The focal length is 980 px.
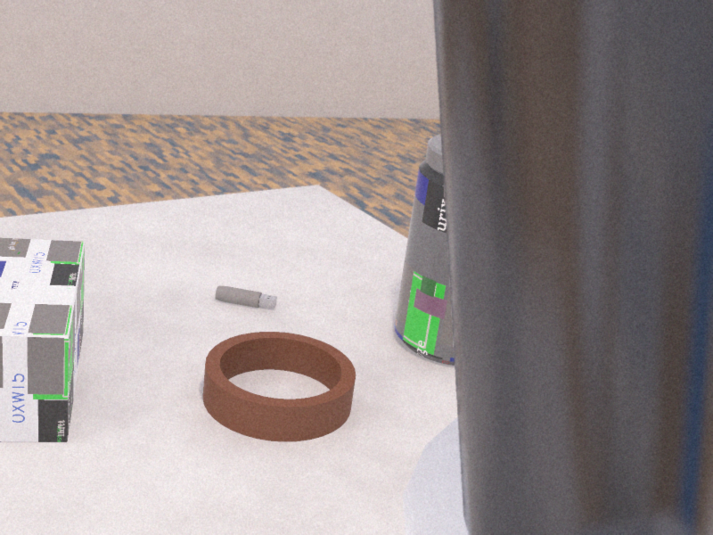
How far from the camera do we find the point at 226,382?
1.911 feet

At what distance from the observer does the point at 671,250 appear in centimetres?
21.5

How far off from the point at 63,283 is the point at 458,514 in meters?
0.352

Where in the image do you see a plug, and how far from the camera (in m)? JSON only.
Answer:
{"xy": [245, 297], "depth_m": 0.728}

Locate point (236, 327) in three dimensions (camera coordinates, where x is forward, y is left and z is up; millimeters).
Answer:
(700, 86, -43)

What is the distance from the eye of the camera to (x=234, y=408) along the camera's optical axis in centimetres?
57.3

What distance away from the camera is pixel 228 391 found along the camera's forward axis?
572 mm

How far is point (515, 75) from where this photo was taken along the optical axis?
205 mm

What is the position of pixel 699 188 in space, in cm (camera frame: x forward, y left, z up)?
(21.1, -7.4, 1.7)

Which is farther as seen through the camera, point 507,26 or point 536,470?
point 536,470

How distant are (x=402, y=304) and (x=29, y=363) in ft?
0.893

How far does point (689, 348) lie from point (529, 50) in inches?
3.18

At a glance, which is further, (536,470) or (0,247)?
(0,247)

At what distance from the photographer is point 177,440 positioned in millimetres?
562

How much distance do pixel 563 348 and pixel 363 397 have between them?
1.359 ft

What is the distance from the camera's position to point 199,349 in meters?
0.664

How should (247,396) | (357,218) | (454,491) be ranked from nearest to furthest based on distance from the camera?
(454,491)
(247,396)
(357,218)

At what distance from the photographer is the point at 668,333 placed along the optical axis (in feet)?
0.735
